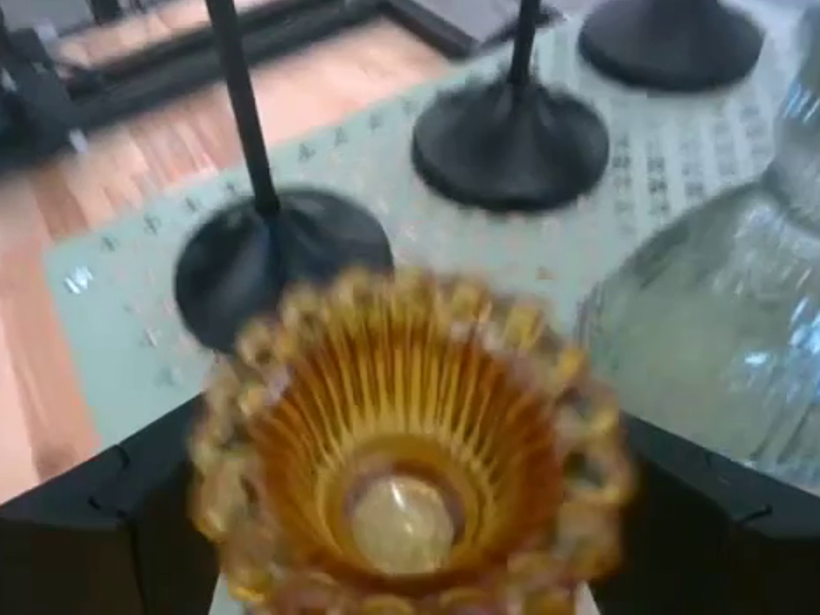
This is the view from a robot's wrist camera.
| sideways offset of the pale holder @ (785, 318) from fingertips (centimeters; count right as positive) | +8 |
